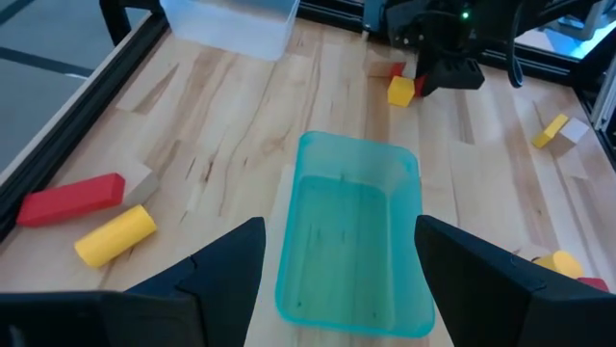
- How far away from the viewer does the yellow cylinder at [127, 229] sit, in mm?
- About 278 mm
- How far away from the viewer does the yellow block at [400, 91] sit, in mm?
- About 460 mm
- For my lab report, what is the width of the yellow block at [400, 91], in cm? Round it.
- About 4 cm
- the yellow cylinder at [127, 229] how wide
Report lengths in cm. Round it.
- About 3 cm
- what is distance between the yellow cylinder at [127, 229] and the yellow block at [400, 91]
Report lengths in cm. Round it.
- About 39 cm
